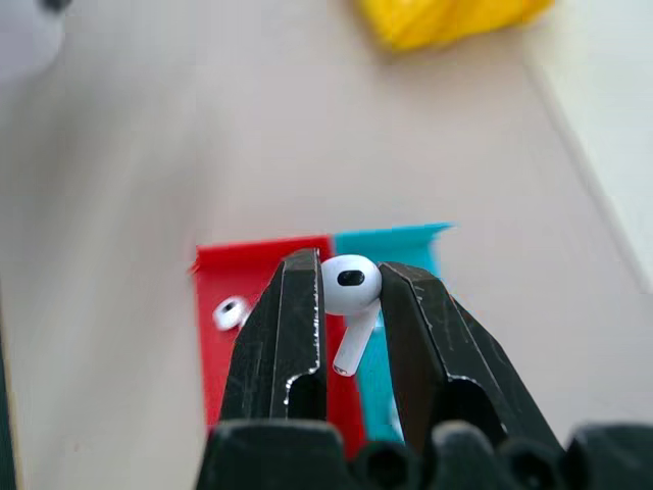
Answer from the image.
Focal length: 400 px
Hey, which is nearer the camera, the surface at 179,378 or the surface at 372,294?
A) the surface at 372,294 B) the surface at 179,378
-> A
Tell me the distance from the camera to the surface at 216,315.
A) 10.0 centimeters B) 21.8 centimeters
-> B
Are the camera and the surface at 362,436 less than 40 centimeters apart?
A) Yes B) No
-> A
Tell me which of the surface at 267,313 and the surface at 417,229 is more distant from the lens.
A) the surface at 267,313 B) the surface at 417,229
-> B
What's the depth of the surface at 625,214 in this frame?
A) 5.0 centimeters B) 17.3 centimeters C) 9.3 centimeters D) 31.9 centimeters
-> D
